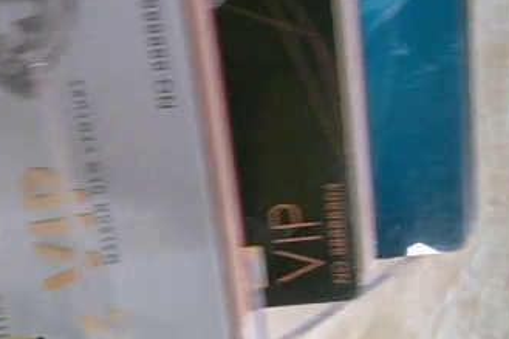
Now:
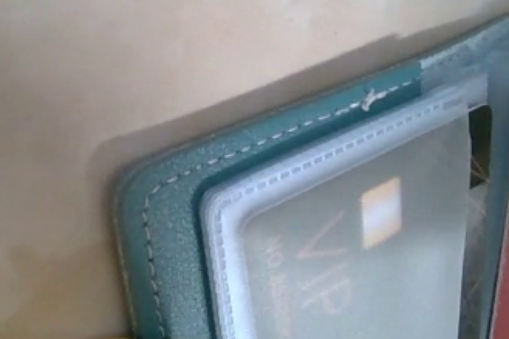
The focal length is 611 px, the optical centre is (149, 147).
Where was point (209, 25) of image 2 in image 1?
out of view
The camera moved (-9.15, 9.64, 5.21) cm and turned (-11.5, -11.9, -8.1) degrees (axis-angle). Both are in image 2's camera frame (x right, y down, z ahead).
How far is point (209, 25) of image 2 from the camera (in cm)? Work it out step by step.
In image 1: out of view, so can't triangulate
Estimated depth ≈ 8.3 cm
